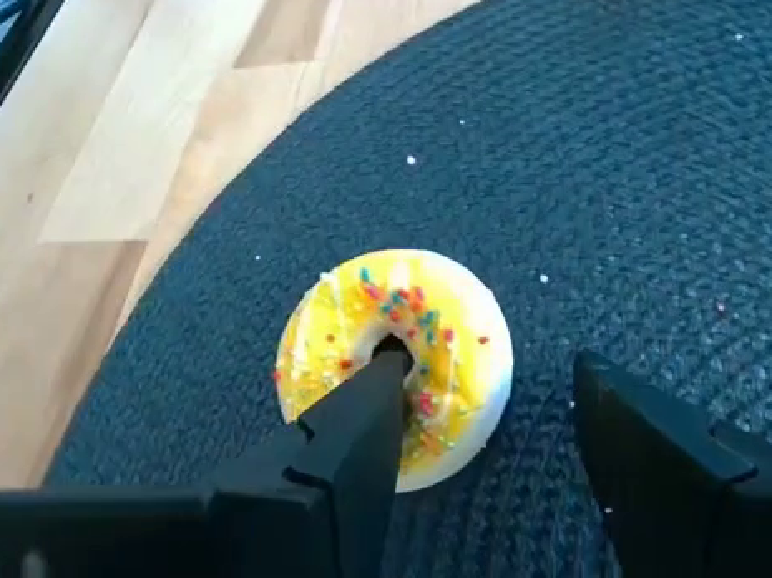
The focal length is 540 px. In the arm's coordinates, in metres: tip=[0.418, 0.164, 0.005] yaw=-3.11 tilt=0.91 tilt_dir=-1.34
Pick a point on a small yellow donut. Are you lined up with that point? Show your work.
Small yellow donut: pixel (434, 339)
Where the gripper would land if lowered straight down: (496, 373)
Gap right in the image ≈ -0.010 m
Gap up in the image ≈ 0.002 m
Image right, in the arm's axes = (cos(yaw), sin(yaw)) = (cos(-3.11), sin(-3.11)) = (-1.000, -0.032)
Image up, in the arm's axes = (-sin(yaw), cos(yaw)) = (0.032, -1.000)
Move = gap right · image right + gap up · image up = -0.010 · (-1.000, -0.032) + 0.002 · (0.032, -1.000) = (0.010, -0.002) m
Target = tip + move = (0.418, 0.164) + (0.010, -0.002) = (0.428, 0.162) m
Length of the move = √(0.010² + (-0.002)²) = 0.010 m
Lined up (within 0.02 m)? 0.010 < 0.02, so yes
